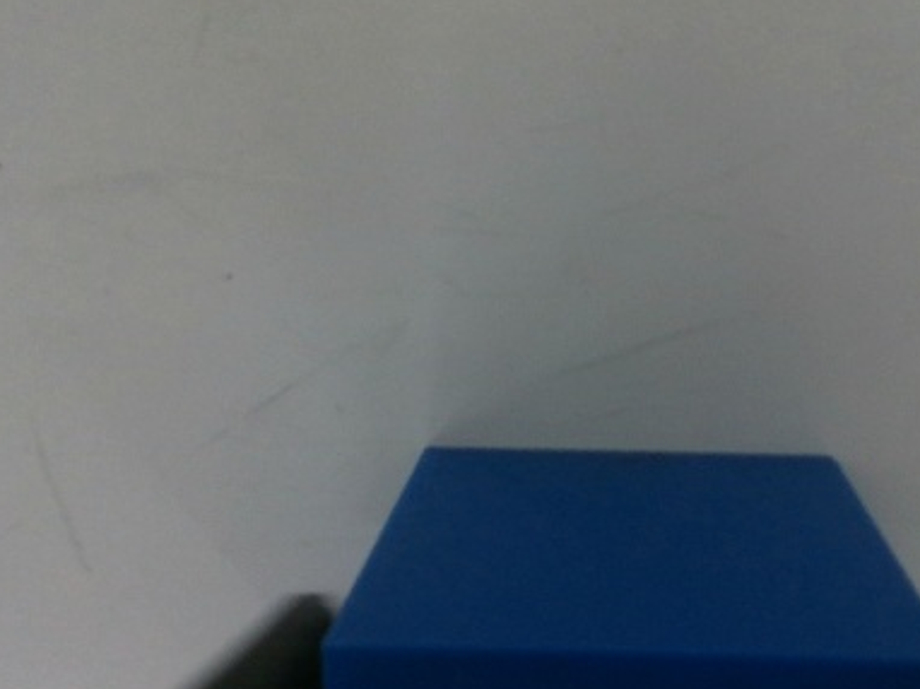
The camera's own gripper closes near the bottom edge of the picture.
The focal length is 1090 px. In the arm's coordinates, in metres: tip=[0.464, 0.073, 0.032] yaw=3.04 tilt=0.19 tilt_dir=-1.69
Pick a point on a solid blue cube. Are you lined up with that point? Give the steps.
Solid blue cube: at (634, 642)
Going straight down, the gripper lands at: (619, 684)
Error right in the image ≈ 0.000 m
Error up in the image ≈ 0.015 m
Image right, in the arm's axes = (cos(yaw), sin(yaw)) = (cos(3.04), sin(3.04)) = (-0.995, 0.101)
Image up, in the arm's axes = (-sin(yaw), cos(yaw)) = (-0.101, -0.995)
Move = error right × image right + error up × image up = 0.000 × (-0.995, 0.101) + 0.015 × (-0.101, -0.995) = (-0.002, -0.015) m
New position = tip + move = (0.464, 0.073) + (-0.002, -0.015) = (0.462, 0.058) m
Distance to move = √((-0.002)² + (-0.015)²) = 0.015 m
Lined up (within 0.02 m)? 0.015 < 0.02, so yes
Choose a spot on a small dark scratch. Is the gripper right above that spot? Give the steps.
Small dark scratch: at (63, 507)
Going straight down, the gripper lands at: (619, 684)
Error right in the image ≈ -0.071 m
Error up in the image ≈ 0.013 m
Image right, in the arm's axes = (cos(yaw), sin(yaw)) = (cos(3.04), sin(3.04)) = (-0.995, 0.101)
Image up, in the arm's axes = (-sin(yaw), cos(yaw)) = (-0.101, -0.995)
Move = error right × image right + error up × image up = -0.071 × (-0.995, 0.101) + 0.013 × (-0.101, -0.995) = (0.069, -0.020) m
New position = tip + move = (0.464, 0.073) + (0.069, -0.020) = (0.533, 0.053) m
Distance to move = √(0.069² + (-0.020)²) = 0.072 m
Lined up (within 0.02 m)? 0.072 ≥ 0.02, so no
